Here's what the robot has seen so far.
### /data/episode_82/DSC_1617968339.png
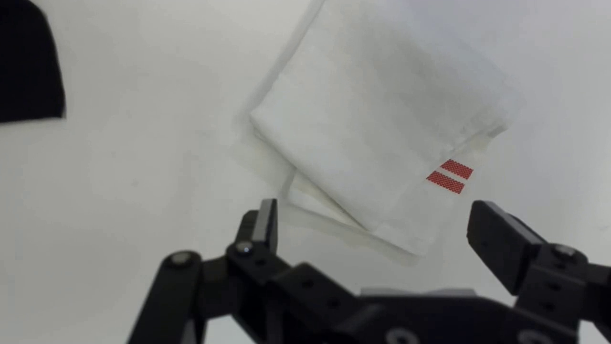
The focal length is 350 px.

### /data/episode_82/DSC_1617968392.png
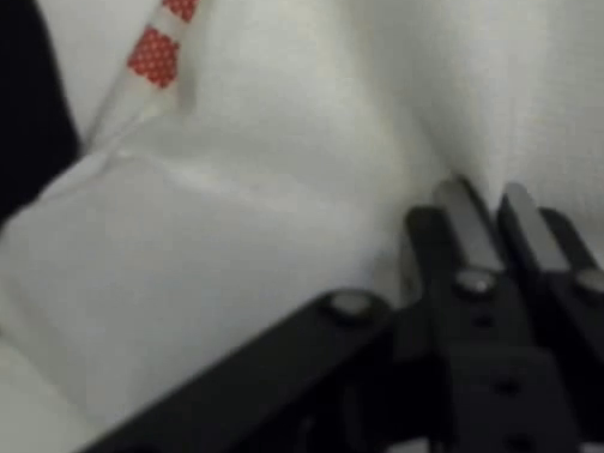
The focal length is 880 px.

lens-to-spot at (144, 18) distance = 0.189 m
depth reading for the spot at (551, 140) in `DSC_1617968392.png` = 0.160 m
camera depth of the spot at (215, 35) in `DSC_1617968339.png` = 0.304 m
